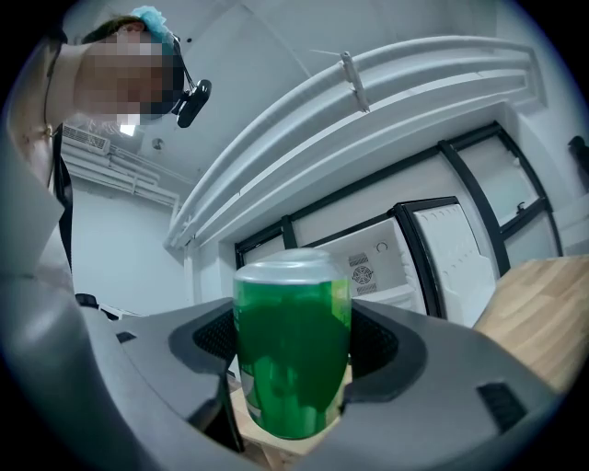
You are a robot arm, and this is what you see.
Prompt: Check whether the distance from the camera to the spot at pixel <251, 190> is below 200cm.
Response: Yes

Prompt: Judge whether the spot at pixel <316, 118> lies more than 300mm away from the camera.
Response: Yes

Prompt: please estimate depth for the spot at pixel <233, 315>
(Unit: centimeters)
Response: About 7cm

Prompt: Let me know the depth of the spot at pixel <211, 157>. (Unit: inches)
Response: About 79in

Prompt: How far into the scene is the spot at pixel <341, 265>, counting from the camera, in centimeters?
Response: About 65cm

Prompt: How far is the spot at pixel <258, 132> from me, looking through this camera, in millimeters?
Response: About 765mm

